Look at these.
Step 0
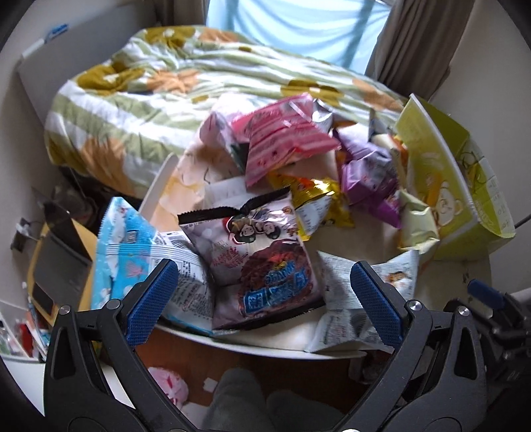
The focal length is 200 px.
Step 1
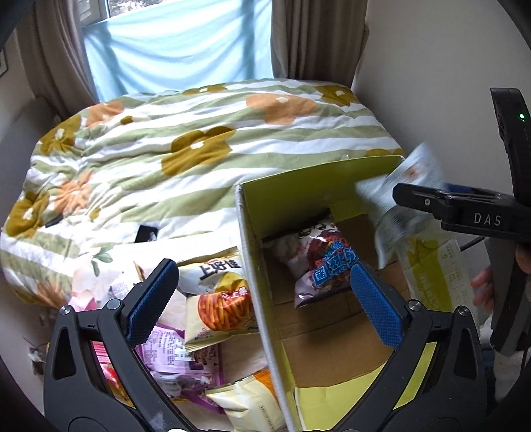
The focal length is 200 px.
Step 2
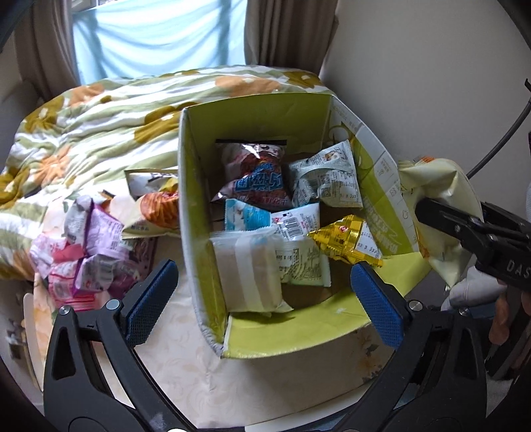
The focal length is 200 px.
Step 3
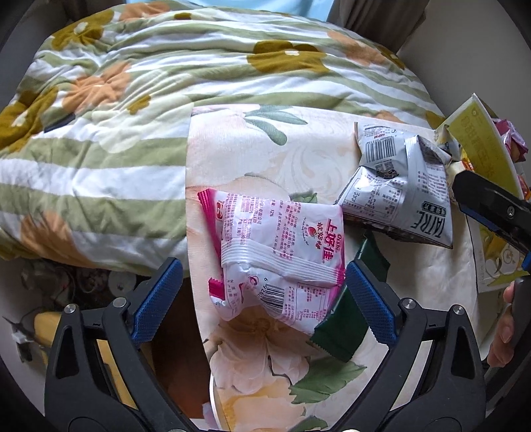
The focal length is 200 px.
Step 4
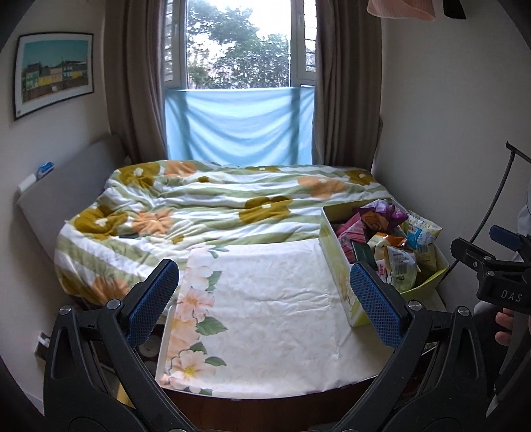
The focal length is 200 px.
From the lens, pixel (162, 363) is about 27.9 centimetres away.
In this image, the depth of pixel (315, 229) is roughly 92.4 centimetres.
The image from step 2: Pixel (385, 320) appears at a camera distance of 6.6 centimetres.
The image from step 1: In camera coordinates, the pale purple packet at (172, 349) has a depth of 16.8 centimetres.
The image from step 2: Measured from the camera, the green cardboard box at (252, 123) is 31.5 centimetres away.
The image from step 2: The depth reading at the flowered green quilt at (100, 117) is 64.4 centimetres.
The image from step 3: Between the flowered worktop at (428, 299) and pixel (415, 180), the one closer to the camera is pixel (415, 180).
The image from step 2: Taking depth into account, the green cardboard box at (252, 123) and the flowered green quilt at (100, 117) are 85.4 centimetres apart.
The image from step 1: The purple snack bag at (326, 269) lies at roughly 22.3 centimetres from the camera.
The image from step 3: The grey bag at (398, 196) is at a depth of 13.0 centimetres.
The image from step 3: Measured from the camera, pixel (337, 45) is 59.4 centimetres away.
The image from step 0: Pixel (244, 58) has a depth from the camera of 80.1 centimetres.
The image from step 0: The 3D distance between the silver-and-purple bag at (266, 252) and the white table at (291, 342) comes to 11.0 centimetres.
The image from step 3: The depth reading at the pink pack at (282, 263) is 10.9 centimetres.
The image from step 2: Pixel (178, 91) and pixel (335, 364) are 105.7 centimetres apart.
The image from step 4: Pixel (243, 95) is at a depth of 148.4 centimetres.
